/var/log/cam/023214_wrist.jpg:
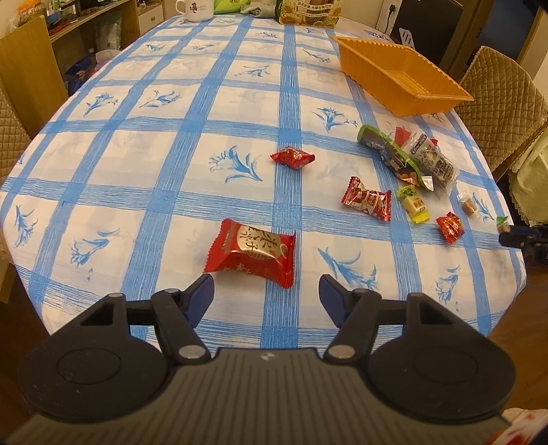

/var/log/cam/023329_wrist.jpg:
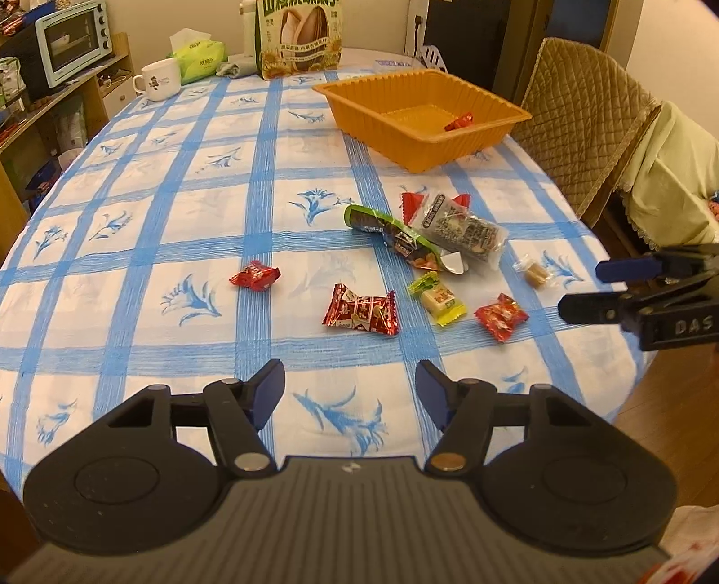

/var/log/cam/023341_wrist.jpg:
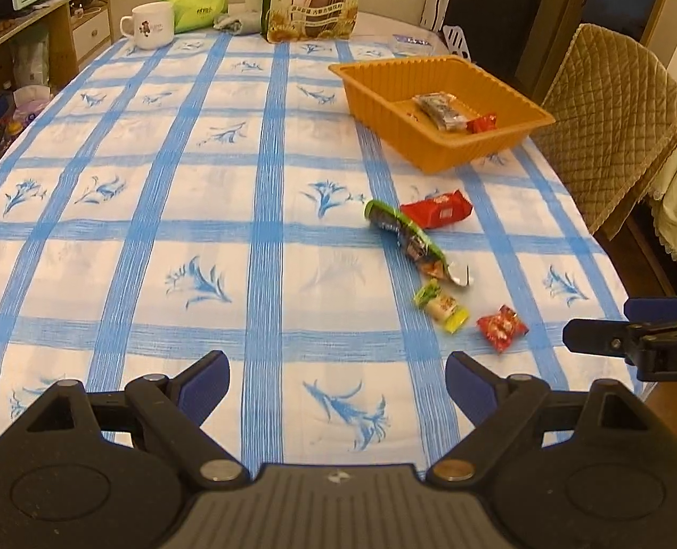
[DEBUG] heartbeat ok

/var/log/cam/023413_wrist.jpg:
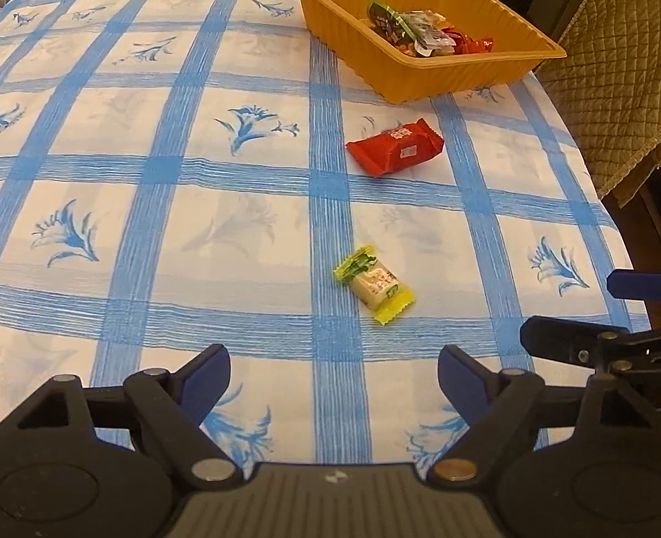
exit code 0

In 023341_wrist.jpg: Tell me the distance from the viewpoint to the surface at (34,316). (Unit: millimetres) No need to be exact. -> 264 millimeters
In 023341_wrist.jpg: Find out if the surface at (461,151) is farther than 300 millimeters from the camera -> yes
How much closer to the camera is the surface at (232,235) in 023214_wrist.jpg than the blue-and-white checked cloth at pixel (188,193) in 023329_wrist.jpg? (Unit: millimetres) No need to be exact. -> 159 millimeters
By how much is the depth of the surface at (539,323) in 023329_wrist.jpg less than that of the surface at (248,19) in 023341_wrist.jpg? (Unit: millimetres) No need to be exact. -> 410 millimeters
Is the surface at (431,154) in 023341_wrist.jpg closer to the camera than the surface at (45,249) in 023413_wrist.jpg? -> no
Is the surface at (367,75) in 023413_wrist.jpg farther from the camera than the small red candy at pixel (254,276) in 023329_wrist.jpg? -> yes
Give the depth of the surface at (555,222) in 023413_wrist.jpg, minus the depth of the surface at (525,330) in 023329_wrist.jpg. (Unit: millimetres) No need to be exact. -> 61 millimeters
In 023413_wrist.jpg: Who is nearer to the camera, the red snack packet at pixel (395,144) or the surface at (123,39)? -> the red snack packet at pixel (395,144)
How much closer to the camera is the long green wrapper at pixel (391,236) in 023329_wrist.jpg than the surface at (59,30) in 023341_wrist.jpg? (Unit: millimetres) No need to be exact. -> 601 millimeters
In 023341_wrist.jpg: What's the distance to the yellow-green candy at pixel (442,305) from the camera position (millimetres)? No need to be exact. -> 323 millimeters
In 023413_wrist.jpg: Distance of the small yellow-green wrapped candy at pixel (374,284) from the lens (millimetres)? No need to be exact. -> 244 millimeters
